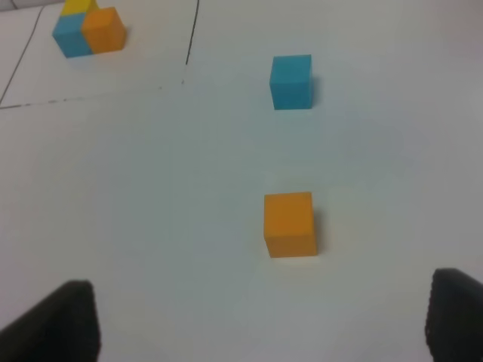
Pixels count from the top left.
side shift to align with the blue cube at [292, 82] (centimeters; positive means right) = 4.9
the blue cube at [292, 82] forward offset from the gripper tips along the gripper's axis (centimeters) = 36.0
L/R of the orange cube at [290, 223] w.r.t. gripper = right
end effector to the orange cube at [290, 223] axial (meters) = 0.223
